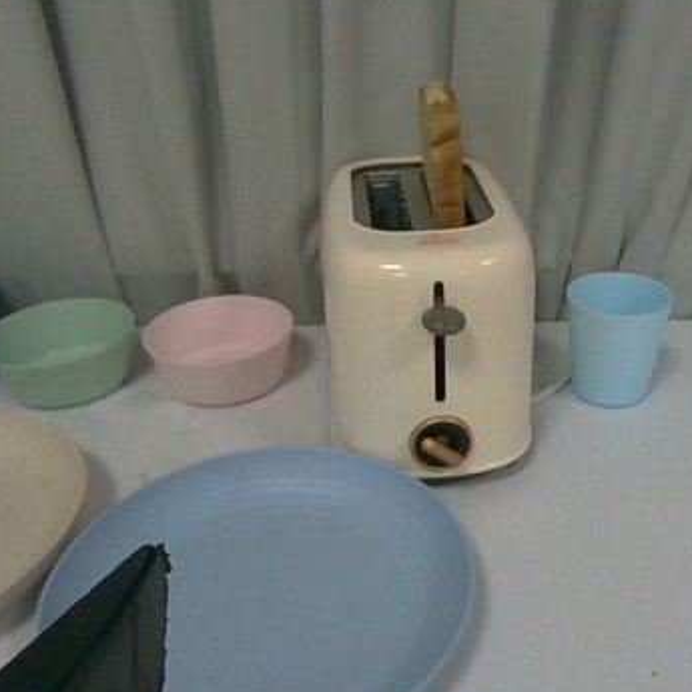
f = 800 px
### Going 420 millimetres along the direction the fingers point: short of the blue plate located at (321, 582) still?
No.

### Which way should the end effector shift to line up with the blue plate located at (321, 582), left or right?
Left.

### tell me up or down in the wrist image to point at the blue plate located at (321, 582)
Down.

